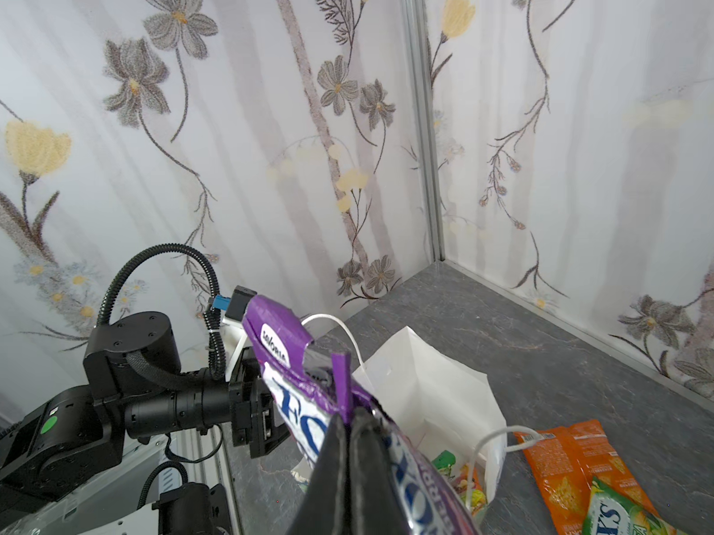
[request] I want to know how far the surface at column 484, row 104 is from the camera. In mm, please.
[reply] 623
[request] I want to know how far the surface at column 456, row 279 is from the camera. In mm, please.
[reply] 854
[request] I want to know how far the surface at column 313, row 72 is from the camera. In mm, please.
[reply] 591
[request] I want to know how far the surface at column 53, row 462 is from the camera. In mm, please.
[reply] 265
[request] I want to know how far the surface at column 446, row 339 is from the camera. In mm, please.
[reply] 708
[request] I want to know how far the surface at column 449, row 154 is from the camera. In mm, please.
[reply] 759
